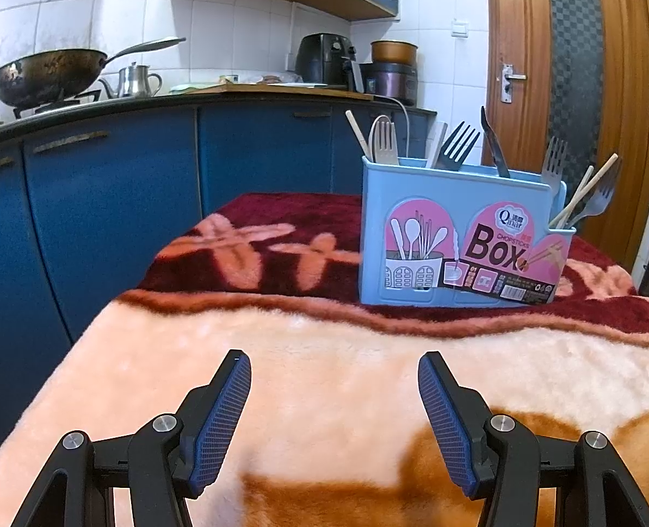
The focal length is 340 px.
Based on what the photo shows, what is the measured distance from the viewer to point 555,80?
3.333ft

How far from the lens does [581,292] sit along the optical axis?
0.299 metres

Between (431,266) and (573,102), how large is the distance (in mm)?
1415

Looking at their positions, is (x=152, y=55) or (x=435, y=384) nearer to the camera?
(x=435, y=384)

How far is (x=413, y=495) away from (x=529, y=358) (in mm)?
129

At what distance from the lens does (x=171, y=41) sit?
2.118 feet

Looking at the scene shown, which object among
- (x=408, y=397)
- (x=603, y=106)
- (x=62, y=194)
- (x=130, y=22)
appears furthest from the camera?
(x=603, y=106)

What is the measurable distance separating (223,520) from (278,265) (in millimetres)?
233

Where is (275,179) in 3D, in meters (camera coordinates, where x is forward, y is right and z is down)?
(0.874, -0.132, -0.224)

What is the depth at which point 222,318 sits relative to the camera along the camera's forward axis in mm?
232

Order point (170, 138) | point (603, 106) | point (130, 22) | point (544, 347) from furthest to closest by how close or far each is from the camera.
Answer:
1. point (603, 106)
2. point (130, 22)
3. point (170, 138)
4. point (544, 347)

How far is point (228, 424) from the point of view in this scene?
0.093 metres

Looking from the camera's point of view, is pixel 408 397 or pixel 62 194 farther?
pixel 62 194

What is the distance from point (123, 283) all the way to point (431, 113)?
58.15 inches

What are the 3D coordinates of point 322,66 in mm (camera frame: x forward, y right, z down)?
(1134, -13, -757)

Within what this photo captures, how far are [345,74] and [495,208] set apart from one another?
1.195 m

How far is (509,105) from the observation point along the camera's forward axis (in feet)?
3.837

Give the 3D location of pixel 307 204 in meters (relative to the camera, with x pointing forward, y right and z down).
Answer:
(0.501, -0.026, -0.090)

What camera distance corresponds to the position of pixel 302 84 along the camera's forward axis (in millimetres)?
988

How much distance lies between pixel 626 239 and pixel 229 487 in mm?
1672

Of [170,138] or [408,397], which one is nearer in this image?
[408,397]

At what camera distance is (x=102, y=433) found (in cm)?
13.3

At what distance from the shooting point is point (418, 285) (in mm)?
251
